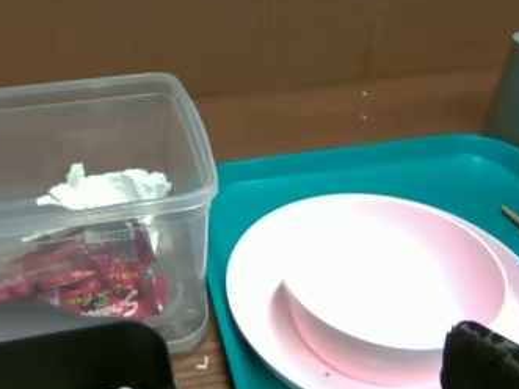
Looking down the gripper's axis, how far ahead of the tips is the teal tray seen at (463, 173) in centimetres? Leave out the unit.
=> 33.0
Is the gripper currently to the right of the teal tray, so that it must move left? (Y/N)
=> N
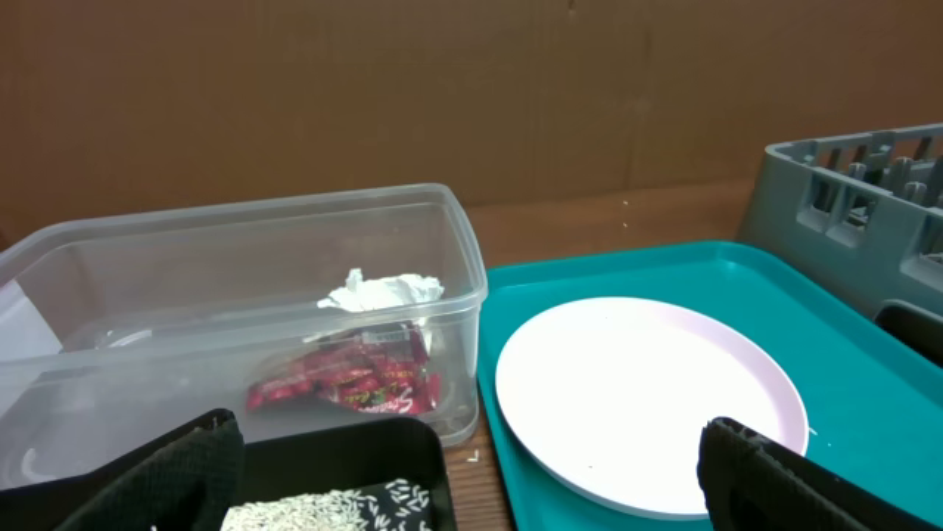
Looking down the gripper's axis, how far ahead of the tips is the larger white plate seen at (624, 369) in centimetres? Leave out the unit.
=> 20.1
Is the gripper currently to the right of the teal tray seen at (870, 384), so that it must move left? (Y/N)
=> N
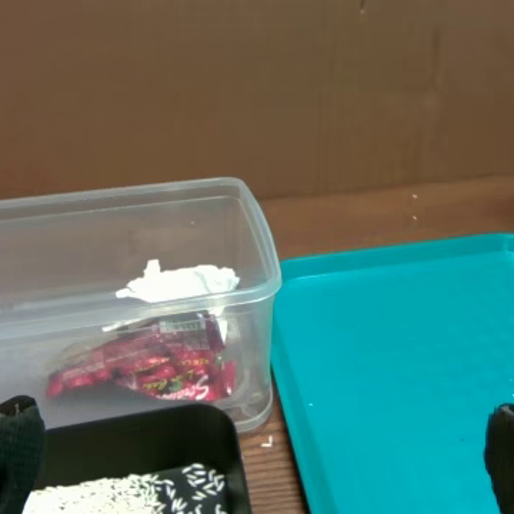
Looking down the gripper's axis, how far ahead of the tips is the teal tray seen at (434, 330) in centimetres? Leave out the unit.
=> 24.2
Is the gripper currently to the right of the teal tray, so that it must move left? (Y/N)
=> N
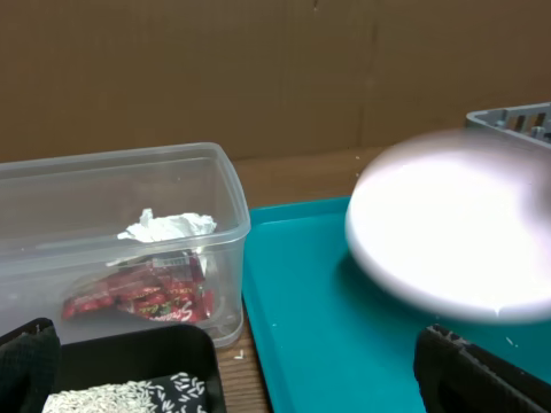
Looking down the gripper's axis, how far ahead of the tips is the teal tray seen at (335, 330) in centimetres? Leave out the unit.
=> 16.0
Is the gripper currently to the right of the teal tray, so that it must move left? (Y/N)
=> N
